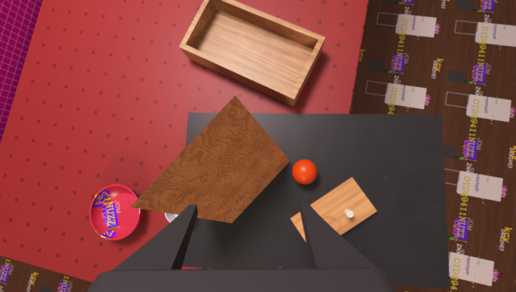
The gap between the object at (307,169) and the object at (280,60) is 9.5 centimeters.
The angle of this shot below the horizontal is 81 deg.
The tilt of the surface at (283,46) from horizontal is 0 deg.
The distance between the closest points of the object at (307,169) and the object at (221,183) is 1.4 centimeters.
